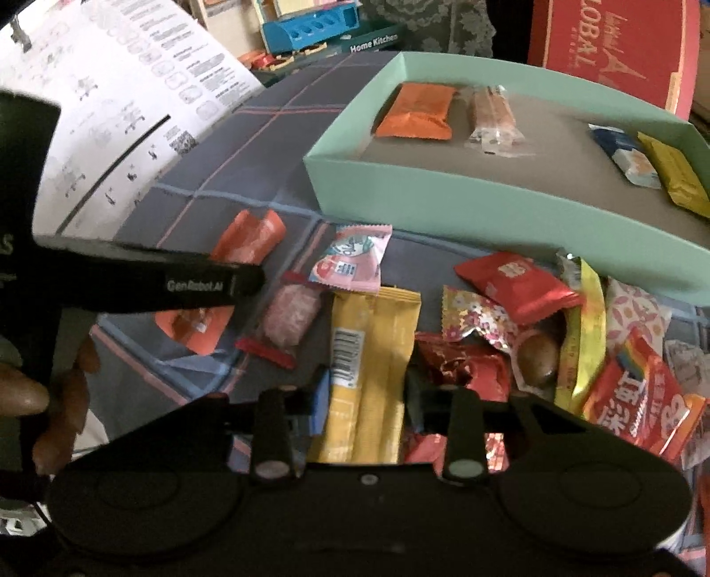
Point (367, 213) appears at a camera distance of 0.238 m.
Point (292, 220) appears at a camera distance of 0.262 m.
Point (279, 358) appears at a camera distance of 0.196 m.
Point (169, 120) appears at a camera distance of 0.412 m.
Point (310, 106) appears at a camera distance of 0.378 m.
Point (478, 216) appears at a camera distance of 0.201 m.
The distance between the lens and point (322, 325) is 0.206 m.
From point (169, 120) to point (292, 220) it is 0.375 m.
